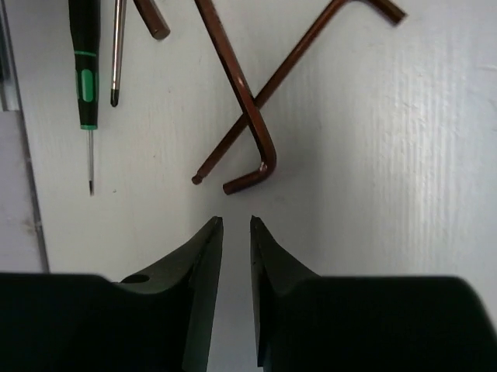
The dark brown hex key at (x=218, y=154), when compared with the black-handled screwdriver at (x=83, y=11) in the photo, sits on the right.
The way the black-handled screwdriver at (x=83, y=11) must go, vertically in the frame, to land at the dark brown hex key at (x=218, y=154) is down.
